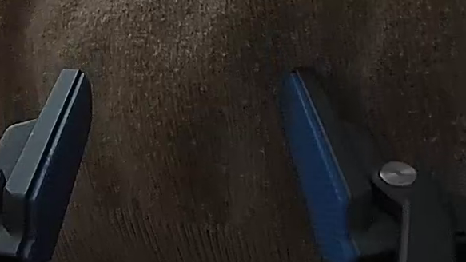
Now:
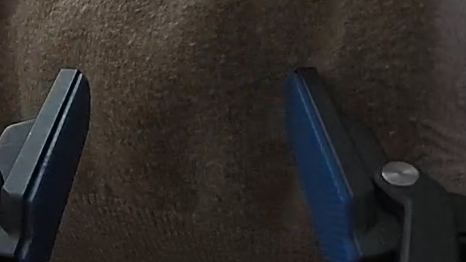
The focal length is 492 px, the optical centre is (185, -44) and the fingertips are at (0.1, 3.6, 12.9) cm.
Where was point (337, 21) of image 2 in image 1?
[376, 26]
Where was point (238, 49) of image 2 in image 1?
[272, 57]
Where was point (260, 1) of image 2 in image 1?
[294, 7]
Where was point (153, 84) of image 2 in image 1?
[182, 96]
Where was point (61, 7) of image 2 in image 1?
[79, 17]
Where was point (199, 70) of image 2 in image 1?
[231, 80]
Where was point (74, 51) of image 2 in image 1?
[96, 63]
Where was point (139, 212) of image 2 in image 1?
[168, 225]
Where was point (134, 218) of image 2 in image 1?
[163, 232]
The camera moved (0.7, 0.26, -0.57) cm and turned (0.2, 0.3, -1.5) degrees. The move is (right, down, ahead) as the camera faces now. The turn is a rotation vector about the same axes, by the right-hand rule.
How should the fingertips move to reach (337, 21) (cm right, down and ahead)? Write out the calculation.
Same point in image 1: (376, 26)
Lens distortion: too large to triangulate
Depth ≈ 11.5 cm
Right of the camera ≈ 3.7 cm
Down from the camera ≈ 1.6 cm
From the fingertips = (right, down, depth) − fingertips = (3.7, 1.6, 11.5) − (0.1, 3.6, 12.9) = (3.6, -2.0, -1.4) cm
Between the fingers? no
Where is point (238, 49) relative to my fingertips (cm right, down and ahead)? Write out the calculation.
Same point in image 1: (272, 57)
Lens distortion: small
Without the rotation = (272, 57) rotated by (-0.2, -0.3, 1.5) degrees = (267, 61)
Shift in x = 267 − 238 = 29 px
Pixels from centre = 267 − 185 = 82 px
Depth = (focal length × move right − pixels from centre × move ahead) ÷ shift = (492 × 0.7 − 82 × (-0.57)) ÷ 29 = (344.4 − (-46.74)) ÷ 29 = 391.14 ÷ 29 = 13.5 cm
Right of the camera = (x − centre x) × depth ÷ focal length = (238 − 185) × 13.5 ÷ 492 = 1.5 cm
Down from the camera = (y − centre y) × depth ÷ focal length = (49 − (-44)) × 13.5 ÷ 492 = 2.6 cm
From the fingertips = (right, down, depth) − fingertips = (1.5, 2.6, 13.5) − (0.1, 3.6, 12.9) = (1.4, -1.0, 0.6) cm
Between the fingers? maybe
